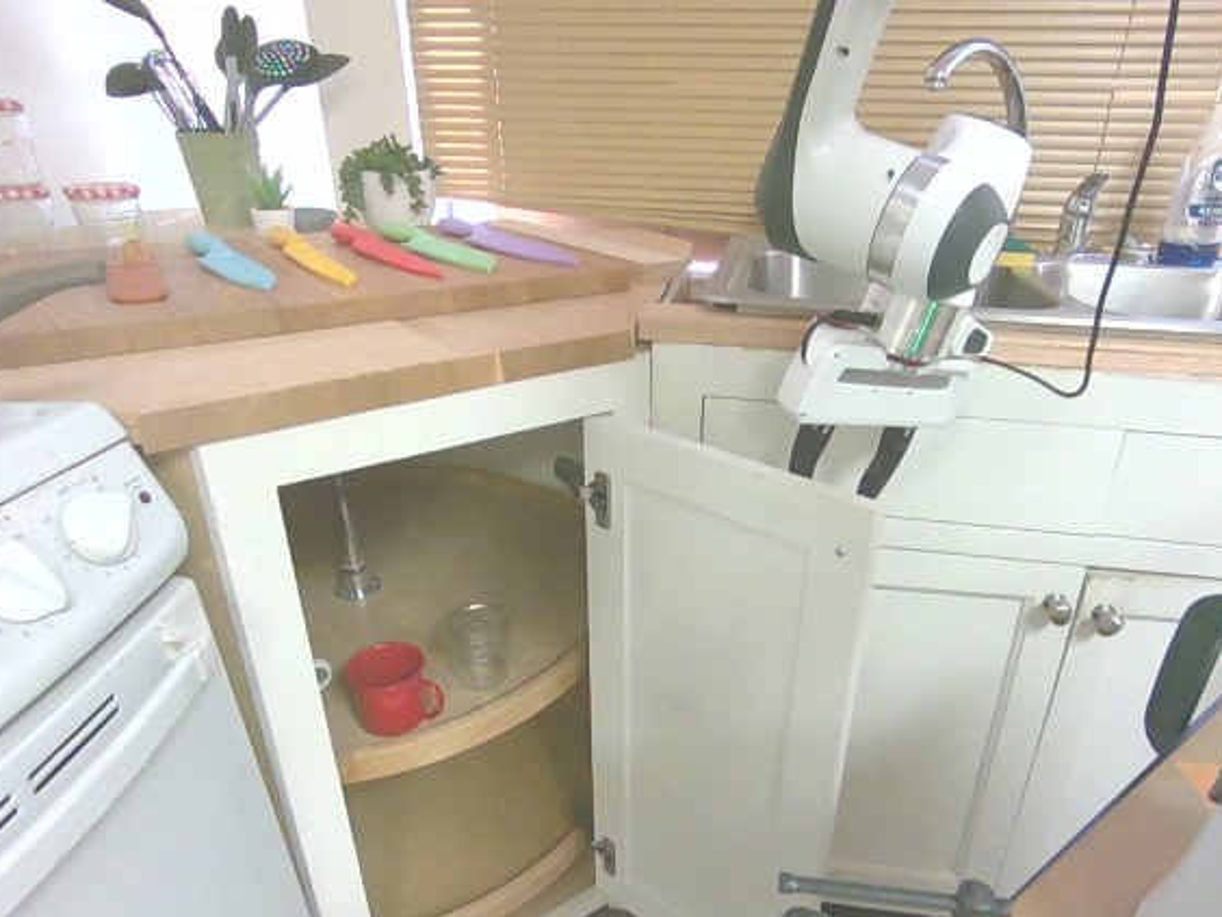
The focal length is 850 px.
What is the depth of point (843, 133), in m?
0.593
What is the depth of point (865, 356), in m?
0.700
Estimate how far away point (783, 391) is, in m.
0.712
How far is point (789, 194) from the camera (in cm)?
60.3
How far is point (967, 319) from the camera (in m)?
0.703
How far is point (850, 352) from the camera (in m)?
0.689
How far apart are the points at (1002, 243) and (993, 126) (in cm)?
8.8
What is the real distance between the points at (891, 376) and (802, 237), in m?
0.169
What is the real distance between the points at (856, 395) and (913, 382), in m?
0.065
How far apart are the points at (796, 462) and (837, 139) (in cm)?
27.9
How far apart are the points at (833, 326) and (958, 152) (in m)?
0.153
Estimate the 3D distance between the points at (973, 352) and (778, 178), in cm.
25.1
